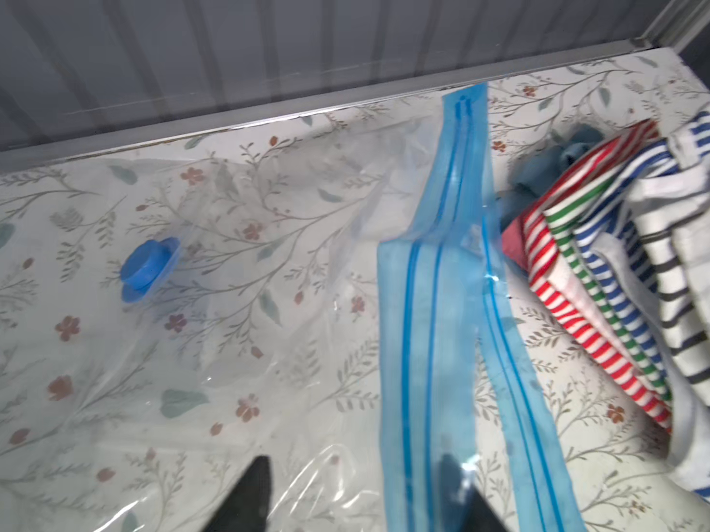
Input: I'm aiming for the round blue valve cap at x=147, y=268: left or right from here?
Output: left
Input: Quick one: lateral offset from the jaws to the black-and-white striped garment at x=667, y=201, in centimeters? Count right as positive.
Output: +21.3
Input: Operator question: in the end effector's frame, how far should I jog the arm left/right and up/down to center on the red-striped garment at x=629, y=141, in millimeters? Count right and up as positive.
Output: [+234, +67]
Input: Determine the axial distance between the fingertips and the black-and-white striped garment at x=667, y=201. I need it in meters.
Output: 0.157
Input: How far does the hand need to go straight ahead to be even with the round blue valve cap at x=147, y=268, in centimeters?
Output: 14.4
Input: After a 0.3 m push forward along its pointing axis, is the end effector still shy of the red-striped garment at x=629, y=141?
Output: no
